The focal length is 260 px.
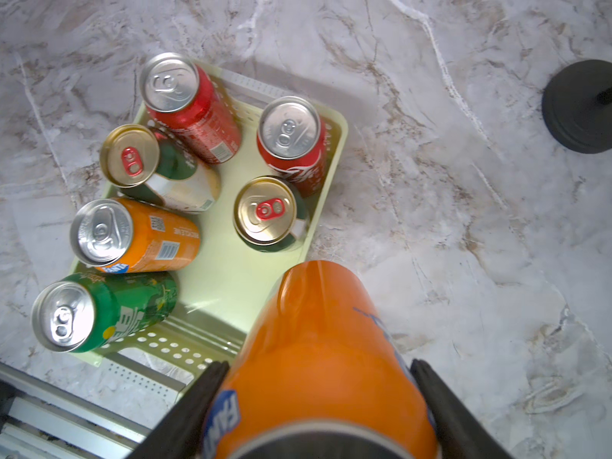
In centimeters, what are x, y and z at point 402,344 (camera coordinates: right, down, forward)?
(11.8, 13.0, 30.9)

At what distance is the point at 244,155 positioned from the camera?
0.345 metres

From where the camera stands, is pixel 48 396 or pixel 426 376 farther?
pixel 48 396

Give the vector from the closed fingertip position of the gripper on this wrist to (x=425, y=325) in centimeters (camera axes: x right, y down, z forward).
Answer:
(14.0, 5.9, 21.3)

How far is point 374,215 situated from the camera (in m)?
0.326

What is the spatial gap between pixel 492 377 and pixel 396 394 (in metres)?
0.331

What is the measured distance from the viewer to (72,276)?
23.5cm

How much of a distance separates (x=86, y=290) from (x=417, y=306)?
33.5cm

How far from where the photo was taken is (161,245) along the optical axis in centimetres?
25.8

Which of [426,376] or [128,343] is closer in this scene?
[426,376]

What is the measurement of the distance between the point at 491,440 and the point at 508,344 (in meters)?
0.322

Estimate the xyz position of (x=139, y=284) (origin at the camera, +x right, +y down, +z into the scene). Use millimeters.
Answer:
(-168, 52, 271)

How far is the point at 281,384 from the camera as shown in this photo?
2.49 inches

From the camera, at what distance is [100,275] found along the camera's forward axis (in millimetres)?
242

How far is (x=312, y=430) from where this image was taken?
0.187ft

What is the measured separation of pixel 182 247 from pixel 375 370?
0.895 ft

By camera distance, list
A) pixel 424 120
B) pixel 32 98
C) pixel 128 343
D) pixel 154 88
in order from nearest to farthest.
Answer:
pixel 154 88
pixel 128 343
pixel 424 120
pixel 32 98

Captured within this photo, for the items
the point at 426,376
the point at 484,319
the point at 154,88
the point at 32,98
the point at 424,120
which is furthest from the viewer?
the point at 32,98

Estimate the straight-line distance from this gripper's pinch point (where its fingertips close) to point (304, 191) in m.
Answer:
0.202

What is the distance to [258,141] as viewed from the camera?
232 millimetres

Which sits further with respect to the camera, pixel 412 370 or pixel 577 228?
pixel 577 228

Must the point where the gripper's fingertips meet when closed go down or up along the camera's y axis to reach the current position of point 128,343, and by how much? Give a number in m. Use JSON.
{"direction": "down", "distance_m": 0.062}

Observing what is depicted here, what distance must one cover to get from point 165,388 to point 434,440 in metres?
0.255

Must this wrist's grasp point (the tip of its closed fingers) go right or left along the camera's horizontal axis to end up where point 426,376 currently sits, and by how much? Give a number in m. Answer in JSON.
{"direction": "right", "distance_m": 0.034}

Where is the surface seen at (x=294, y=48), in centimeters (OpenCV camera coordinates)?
(-1.5, -23.5, 35.7)

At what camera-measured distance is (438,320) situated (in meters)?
0.307

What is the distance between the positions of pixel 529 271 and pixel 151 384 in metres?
0.430
